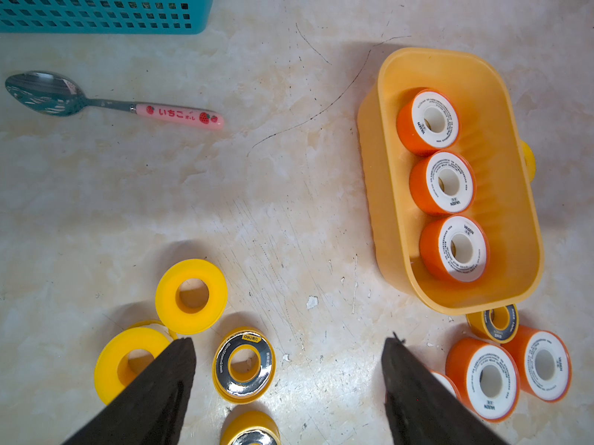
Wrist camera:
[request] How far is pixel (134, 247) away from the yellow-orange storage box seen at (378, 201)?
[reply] about 23.5cm
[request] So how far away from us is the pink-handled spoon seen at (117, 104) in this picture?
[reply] about 22.1cm
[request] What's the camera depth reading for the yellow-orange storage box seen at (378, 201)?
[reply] about 25.6cm
